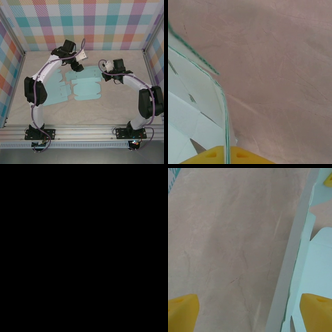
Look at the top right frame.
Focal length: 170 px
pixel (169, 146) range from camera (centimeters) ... 18.7
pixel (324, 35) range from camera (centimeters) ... 25.4
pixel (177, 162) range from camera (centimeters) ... 18.0
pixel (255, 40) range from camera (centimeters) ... 25.3
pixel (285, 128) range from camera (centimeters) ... 20.6
